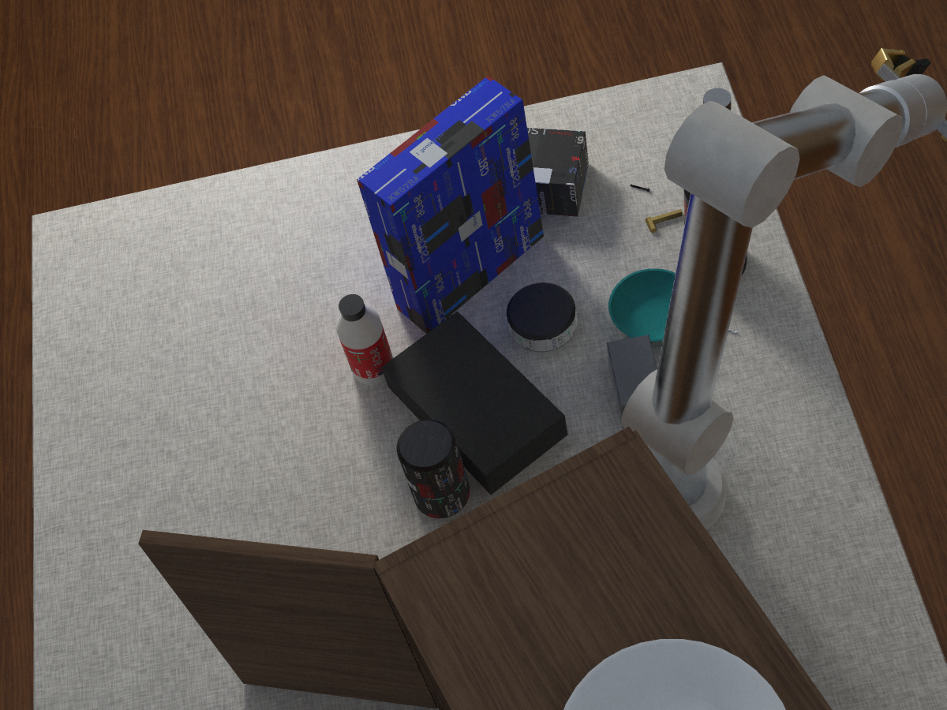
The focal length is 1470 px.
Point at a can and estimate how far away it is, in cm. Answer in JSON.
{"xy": [433, 468], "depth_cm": 159.5}
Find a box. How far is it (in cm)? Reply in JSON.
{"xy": [476, 401], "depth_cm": 171.9}
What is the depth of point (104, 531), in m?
1.746
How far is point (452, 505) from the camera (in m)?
1.672
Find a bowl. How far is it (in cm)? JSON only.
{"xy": [642, 303], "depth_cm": 181.4}
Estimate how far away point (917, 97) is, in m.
1.481
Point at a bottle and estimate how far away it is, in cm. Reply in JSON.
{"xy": [363, 340], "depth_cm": 172.7}
